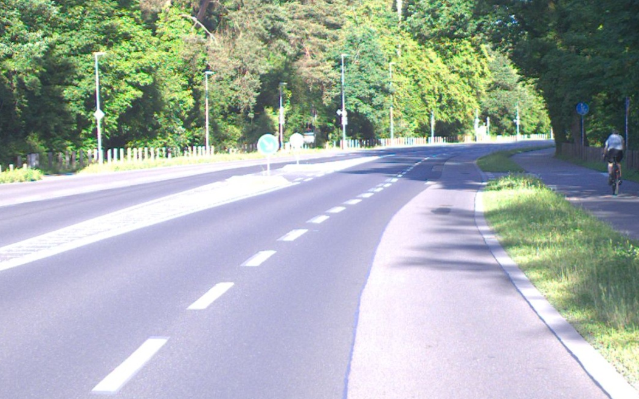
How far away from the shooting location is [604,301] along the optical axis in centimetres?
1852

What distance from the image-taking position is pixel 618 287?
19.5m

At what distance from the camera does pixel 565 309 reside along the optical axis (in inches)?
712

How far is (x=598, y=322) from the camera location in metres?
16.7

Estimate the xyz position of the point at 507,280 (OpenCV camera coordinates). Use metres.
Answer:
(1.96, 0.83, 21.64)

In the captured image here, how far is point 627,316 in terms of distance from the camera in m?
16.8

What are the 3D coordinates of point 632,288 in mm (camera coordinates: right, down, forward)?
(2927, 825, 19469)

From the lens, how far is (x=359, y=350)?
46.8 ft

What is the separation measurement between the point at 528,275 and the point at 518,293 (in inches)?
111

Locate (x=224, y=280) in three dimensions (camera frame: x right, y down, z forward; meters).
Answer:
(-0.94, 0.80, 20.64)

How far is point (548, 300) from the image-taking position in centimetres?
1899

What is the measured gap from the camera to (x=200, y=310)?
57.0 feet

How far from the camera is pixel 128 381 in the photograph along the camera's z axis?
40.6 ft
